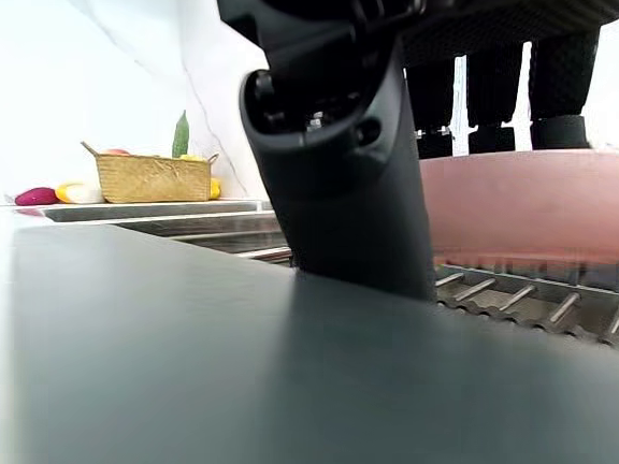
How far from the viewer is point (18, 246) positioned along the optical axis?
0.12 m

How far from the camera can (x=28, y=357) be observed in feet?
0.15

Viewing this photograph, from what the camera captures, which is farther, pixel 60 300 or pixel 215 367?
pixel 60 300

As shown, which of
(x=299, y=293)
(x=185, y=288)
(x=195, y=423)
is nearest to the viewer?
(x=195, y=423)

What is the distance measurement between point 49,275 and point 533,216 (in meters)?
0.12

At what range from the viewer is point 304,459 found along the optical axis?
23mm

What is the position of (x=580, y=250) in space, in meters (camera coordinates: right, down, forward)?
(0.068, 0.005, 0.077)

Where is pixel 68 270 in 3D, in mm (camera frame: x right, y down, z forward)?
(-62, 10, 88)

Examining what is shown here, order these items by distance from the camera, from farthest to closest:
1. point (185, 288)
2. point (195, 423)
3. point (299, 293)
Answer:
point (185, 288), point (299, 293), point (195, 423)

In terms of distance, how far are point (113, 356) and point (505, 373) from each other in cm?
4.8

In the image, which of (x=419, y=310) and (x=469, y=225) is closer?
(x=419, y=310)

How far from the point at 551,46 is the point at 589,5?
0.097 ft

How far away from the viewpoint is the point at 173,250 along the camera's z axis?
0.349ft

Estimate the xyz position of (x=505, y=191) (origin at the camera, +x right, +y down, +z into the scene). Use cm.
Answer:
(4.7, -1.0, 7.4)

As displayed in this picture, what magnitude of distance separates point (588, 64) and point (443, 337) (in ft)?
0.25

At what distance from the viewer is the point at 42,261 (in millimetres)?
98

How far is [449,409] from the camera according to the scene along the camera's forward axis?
0.089ft

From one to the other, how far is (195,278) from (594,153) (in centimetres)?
9.5

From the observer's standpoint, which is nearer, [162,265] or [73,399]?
[73,399]

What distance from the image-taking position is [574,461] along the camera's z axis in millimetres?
22

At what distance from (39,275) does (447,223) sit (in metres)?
0.10

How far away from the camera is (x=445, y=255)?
0.277ft

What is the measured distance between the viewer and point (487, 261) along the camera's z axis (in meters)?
0.08
